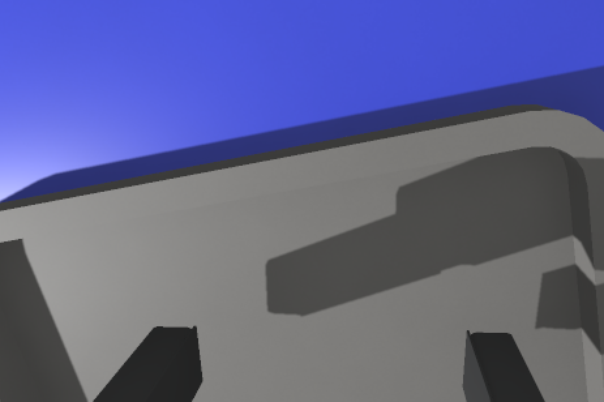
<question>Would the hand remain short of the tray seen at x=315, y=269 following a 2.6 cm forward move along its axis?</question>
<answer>no</answer>
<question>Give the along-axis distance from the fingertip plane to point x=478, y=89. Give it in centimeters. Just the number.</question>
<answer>1.7</answer>
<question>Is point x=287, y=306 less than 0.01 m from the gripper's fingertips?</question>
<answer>no</answer>
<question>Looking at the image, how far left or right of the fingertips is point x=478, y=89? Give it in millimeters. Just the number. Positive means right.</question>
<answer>36</answer>
